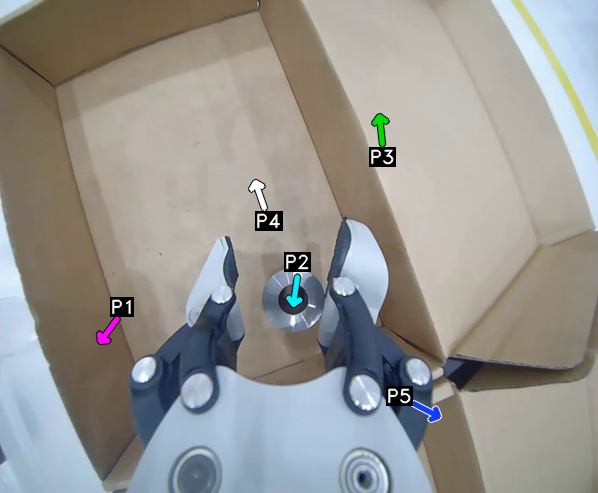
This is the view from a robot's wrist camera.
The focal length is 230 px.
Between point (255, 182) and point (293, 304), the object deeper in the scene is point (255, 182).
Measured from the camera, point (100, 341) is 15.3 cm away.
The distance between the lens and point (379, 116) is 13.2 cm.
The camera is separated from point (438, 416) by 14.9 cm.
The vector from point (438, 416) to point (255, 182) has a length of 22.5 cm.
